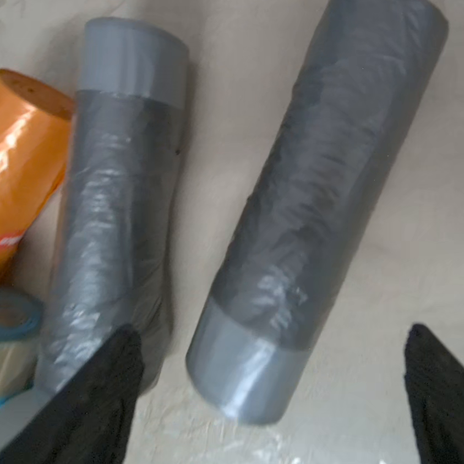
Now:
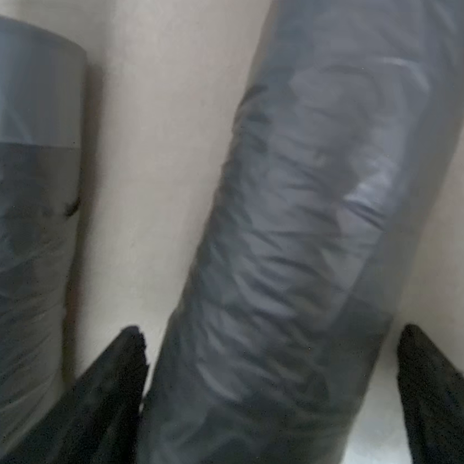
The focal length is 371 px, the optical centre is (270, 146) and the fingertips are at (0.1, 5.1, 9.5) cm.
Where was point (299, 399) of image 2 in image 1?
[329, 229]
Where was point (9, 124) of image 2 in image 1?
[156, 89]
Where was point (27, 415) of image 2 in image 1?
[151, 273]
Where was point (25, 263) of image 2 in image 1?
[158, 175]
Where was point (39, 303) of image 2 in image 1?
[161, 203]
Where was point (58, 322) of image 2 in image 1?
[166, 223]
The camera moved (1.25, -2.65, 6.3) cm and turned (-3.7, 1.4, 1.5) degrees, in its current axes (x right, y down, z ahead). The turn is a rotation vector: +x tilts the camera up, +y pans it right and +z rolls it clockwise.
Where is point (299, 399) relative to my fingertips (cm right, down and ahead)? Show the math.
Same point in image 1: (329, 229)
Lens distortion: small
Without the rotation = (329, 229) rotated by (3.7, -1.4, -1.5) degrees = (321, 202)
Parallax in y = 202 - 399 = -197 px
Pixels from centre = 202 - 146 = 56 px
Depth = (focal length × move down - pixels from centre × move ahead) / parallax = (371 × (-2.65) - 56 × 6.3) / (-197) = (-983.15 - 352.8) / (-197) = -1335.95 / (-197) = 6.8 cm
Right of the camera ≈ 0.5 cm
Down from the camera ≈ 4.3 cm
From the fingertips = (right, down, depth) - fingertips = (0.5, 4.3, 6.8) - (0.1, 5.1, 9.5) = (0.4, -0.8, -2.7) cm
Between the fingers? no
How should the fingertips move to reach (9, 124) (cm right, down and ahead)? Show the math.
Same point in image 1: (156, 89)
Lens distortion: small
Without the rotation = (156, 89) rotated by (3.7, -1.4, -1.5) degrees = (143, 67)
Parallax in x = 143 - 9 = 134 px
Pixels from centre = 143 - 270 = -127 px
Depth = (focal length × move right - pixels from centre × move ahead) / parallax = (371 × 1.25 - (-127) × 6.3) / 134 = (463.75 - (-800.1)) / 134 = 1263.85 / 134 = 9.4 cm
Right of the camera = (x - centre x) × depth / focal length = (9 - 270) × 9.4 / 371 = -6.6 cm
Down from the camera = (y - centre y) × depth / focal length = (124 - 146) × 9.4 / 371 = -0.6 cm
From the fingertips = (right, down, depth) - fingertips = (-6.6, -0.6, 9.4) - (0.1, 5.1, 9.5) = (-6.7, -5.7, -0.1) cm
Between the fingers? no
